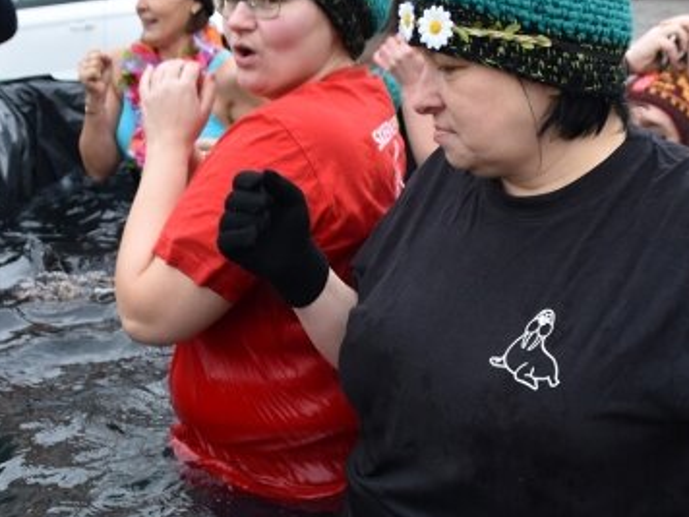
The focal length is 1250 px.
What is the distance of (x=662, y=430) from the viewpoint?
1.82m

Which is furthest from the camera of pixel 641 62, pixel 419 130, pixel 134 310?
pixel 641 62

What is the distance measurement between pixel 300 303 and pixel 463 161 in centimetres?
42

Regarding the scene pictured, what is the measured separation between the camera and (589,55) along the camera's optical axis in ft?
6.33

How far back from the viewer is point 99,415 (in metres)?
3.50

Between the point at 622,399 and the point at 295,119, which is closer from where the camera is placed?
the point at 622,399

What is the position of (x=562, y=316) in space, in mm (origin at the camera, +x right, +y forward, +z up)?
(316, 1836, -85)

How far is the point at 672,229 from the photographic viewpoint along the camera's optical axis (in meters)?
1.81

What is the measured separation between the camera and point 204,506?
2.66m

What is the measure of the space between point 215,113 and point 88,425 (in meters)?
0.94

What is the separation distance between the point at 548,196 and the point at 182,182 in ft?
2.72

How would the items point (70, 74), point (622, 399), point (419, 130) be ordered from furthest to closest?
point (70, 74), point (419, 130), point (622, 399)

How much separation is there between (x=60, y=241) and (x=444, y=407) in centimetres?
401

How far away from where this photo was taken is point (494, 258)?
1953 millimetres

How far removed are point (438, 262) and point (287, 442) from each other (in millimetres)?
659

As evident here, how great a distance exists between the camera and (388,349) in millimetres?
2010

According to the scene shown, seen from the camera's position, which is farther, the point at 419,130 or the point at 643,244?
the point at 419,130

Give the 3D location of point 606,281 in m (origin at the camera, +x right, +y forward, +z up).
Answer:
(0.38, 1.82, -0.03)

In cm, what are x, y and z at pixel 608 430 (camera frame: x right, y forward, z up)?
(38, 181, -25)

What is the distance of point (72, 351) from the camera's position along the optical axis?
4102 millimetres

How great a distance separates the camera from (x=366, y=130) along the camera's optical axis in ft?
7.82

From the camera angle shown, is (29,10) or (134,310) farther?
(29,10)

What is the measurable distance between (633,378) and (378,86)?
981 mm
